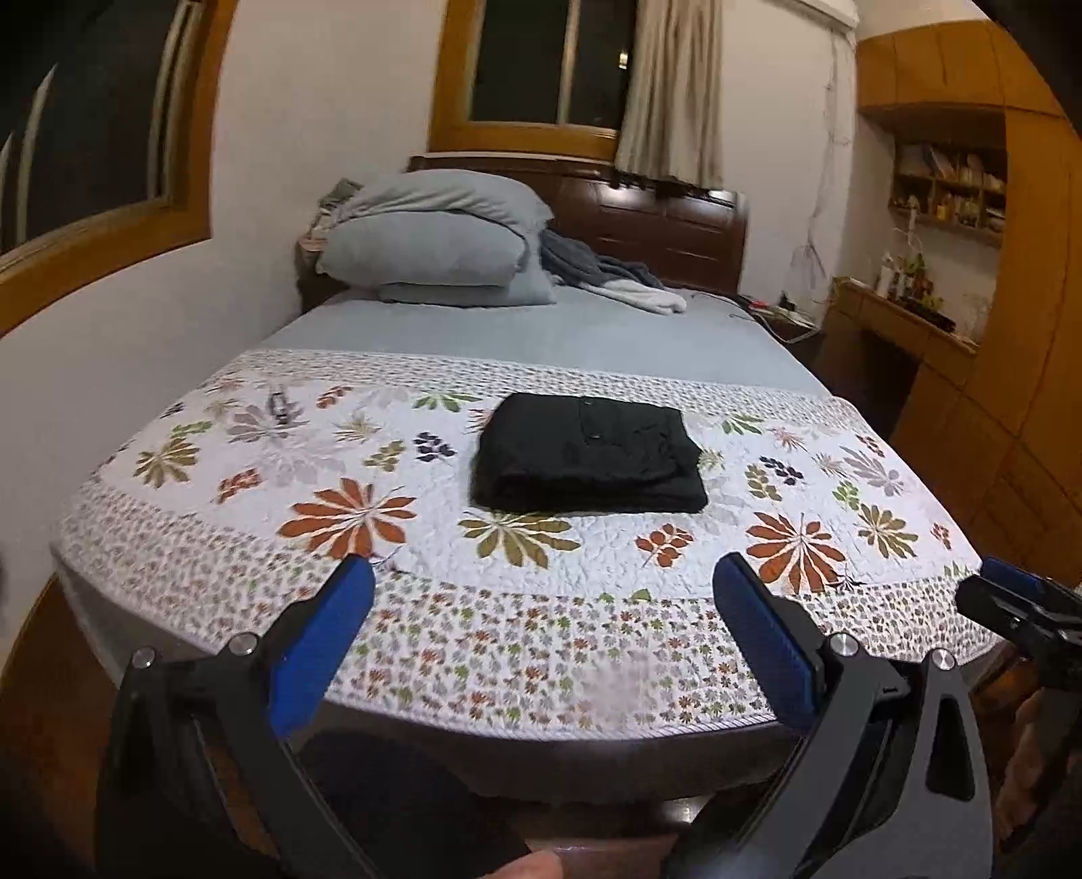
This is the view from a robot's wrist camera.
[request] Say the depth of the flowered quilt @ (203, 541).
[reply] The flowered quilt sits 38.3cm from the camera.
[request] Estimate the physical length of the black pants from the picture.
[reply] In the real world, the longest dimension of the black pants is about 34.3cm.
[request] For my depth test, please say which of the bed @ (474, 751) and the black pants is the farther object.
[reply] For the bed versus the black pants, the deeper object is the black pants.
